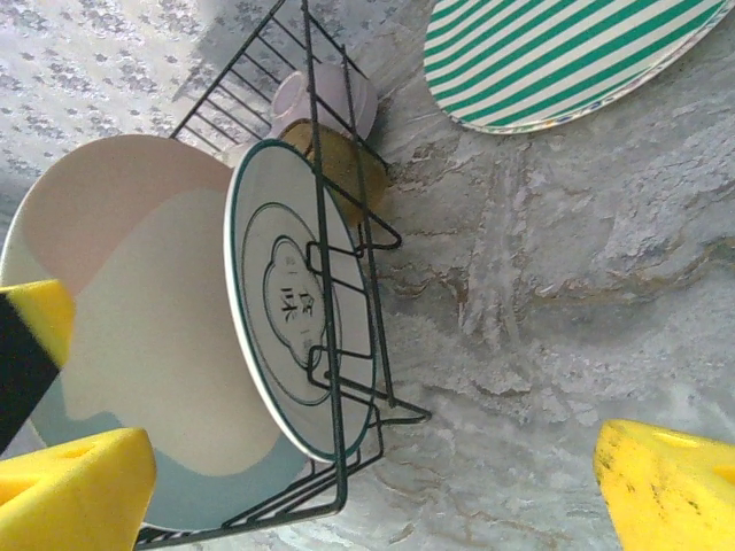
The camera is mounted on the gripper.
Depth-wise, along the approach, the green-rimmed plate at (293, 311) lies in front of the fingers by 7 in.
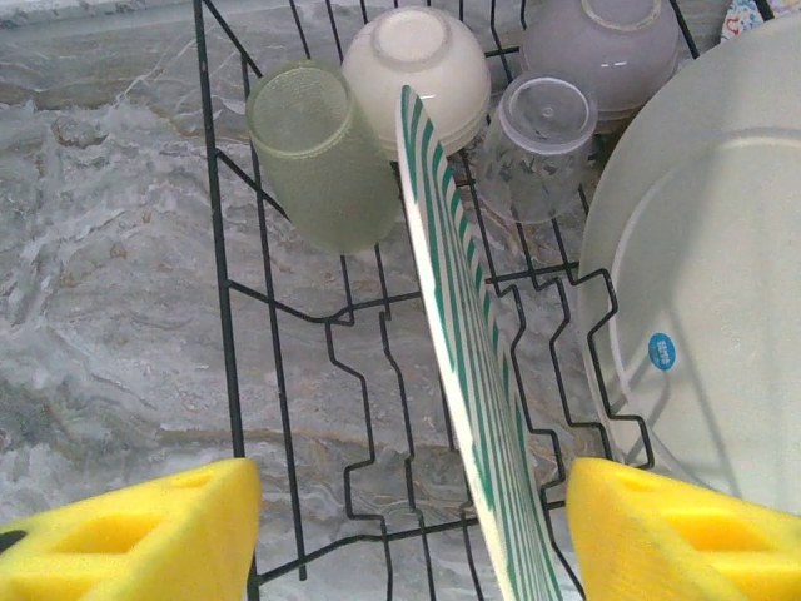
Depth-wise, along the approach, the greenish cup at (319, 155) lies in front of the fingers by 7 in.
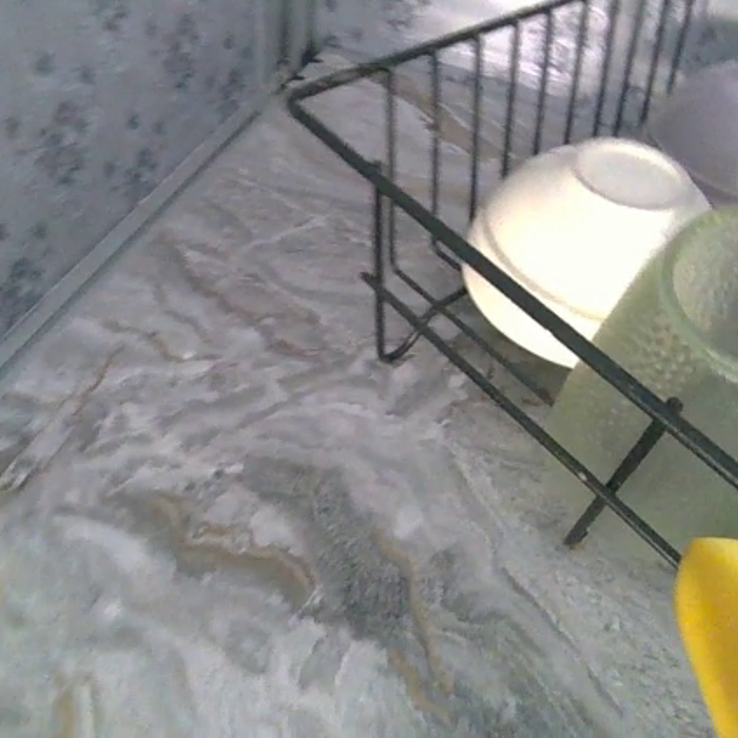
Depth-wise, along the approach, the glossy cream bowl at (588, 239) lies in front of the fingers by 7 in.
